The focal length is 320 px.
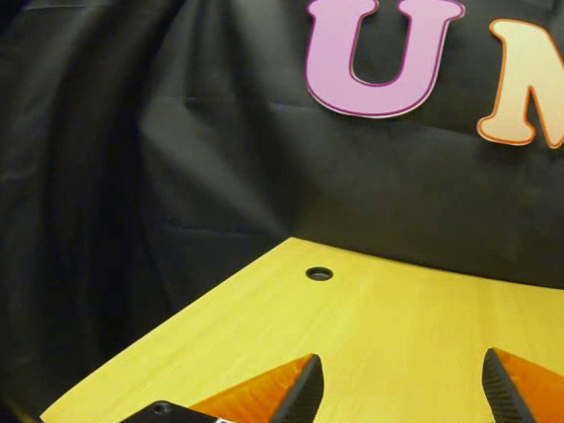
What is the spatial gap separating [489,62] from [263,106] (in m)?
0.471

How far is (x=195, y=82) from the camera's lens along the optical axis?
0.688 m

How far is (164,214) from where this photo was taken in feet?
2.511

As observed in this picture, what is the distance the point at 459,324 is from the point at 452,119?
41.9cm

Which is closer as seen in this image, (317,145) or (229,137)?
(317,145)

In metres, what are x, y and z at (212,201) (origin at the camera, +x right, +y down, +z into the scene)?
(-0.166, -0.026, 0.731)

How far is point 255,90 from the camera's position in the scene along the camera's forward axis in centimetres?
65.8

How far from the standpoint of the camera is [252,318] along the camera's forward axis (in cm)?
44.4

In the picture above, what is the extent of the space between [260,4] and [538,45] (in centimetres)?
60.1

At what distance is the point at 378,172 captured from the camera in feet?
1.958

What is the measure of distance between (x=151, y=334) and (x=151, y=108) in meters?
0.588

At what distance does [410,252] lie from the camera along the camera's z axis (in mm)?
616

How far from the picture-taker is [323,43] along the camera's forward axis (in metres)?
0.566

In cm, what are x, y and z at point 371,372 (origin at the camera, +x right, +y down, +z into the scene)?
(9.3, 22.6, 33.4)

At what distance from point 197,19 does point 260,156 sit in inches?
17.58

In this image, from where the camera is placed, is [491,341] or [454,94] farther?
[454,94]

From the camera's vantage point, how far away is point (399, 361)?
34.8cm

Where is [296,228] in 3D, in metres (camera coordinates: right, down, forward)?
(0.032, 0.043, 0.724)

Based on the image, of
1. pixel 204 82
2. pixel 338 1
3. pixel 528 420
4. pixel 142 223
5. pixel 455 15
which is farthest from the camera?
pixel 142 223

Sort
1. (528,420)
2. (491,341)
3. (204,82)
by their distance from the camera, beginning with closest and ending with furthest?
(528,420) → (491,341) → (204,82)

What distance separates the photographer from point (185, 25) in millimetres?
646

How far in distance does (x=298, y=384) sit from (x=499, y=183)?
56.6cm

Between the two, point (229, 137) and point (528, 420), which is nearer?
point (528, 420)
